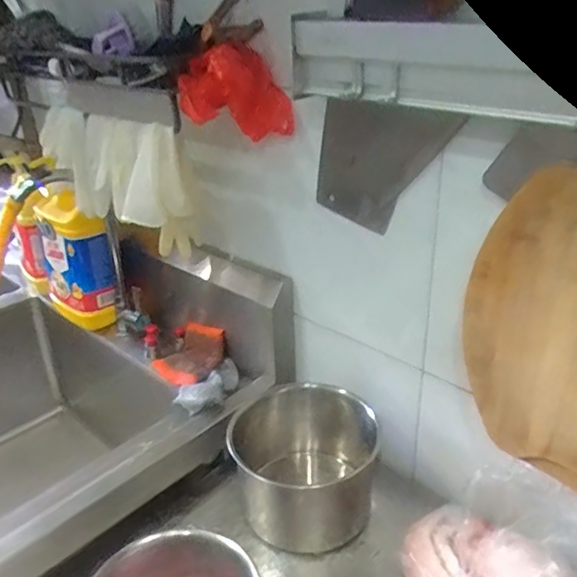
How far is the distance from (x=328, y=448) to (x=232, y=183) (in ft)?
1.206

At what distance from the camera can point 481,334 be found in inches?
19.89

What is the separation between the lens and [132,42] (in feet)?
2.165

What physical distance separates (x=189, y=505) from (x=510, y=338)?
0.451m

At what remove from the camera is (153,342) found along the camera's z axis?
0.901 meters

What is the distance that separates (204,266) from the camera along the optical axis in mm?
827

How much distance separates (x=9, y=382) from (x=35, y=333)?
139 millimetres

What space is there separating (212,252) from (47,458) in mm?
622

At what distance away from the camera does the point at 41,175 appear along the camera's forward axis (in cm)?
91.3

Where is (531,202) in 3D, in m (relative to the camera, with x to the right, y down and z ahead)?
(0.183, -0.065, 0.427)

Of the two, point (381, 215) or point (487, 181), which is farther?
point (381, 215)

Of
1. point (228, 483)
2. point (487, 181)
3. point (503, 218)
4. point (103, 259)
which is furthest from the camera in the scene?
point (103, 259)

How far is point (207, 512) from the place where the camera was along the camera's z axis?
2.279 ft

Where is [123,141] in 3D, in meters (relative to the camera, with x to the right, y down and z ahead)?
(-0.193, -0.172, 0.664)

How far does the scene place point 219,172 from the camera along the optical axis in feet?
2.421

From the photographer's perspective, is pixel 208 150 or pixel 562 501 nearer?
pixel 562 501

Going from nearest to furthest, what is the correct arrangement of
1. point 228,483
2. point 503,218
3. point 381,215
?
point 503,218 → point 381,215 → point 228,483

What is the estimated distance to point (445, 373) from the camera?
649 mm

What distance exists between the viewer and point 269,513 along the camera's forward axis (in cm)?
67.4

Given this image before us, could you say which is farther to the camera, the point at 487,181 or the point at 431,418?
the point at 431,418

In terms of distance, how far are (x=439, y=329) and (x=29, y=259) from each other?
833 mm

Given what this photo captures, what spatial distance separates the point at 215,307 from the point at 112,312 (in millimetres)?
175

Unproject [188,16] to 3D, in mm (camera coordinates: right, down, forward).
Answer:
(-132, -360, 750)
